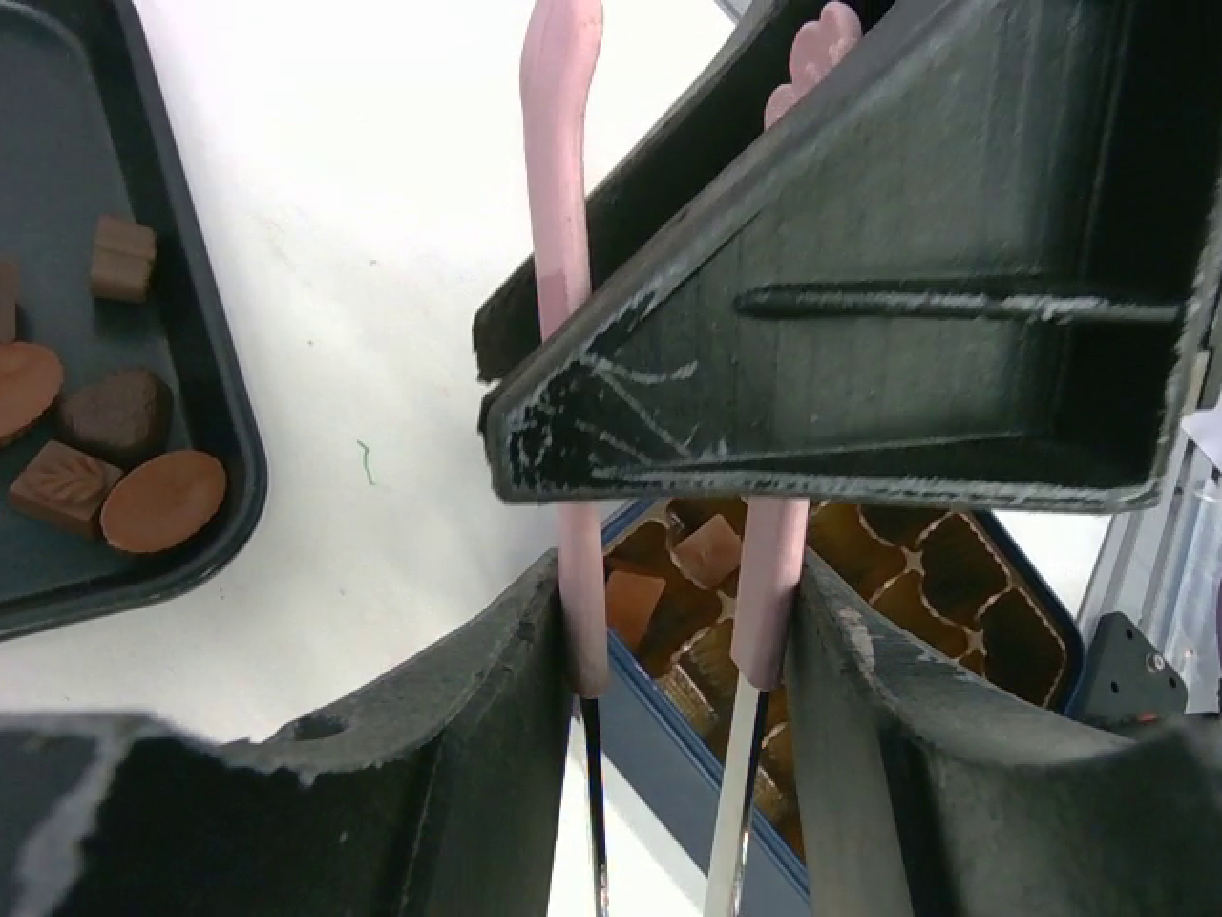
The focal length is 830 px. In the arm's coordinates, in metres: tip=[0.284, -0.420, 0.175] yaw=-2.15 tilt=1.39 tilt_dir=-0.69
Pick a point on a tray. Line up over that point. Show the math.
Tray: pixel (21, 75)
Where the gripper would land: (679, 564)
Error right in the picture ~ -0.174 m
Error up in the picture ~ 0.196 m
Picture right, in the arm's axes = (cos(yaw), sin(yaw)) = (cos(-2.15), sin(-2.15)) = (-0.547, -0.837)
Picture up, in the arm's axes = (-sin(yaw), cos(yaw)) = (0.837, -0.547)
Move = error right * picture right + error up * picture up = -0.174 * (-0.547, -0.837) + 0.196 * (0.837, -0.547) = (0.259, 0.038) m
Goal = tip + move = (0.284, -0.420) + (0.259, 0.038) = (0.543, -0.382) m
Length of the move = sqrt(0.259**2 + 0.038**2) = 0.262 m
Lined up before moving (within 0.02 m)? 0.262 >= 0.02, so no
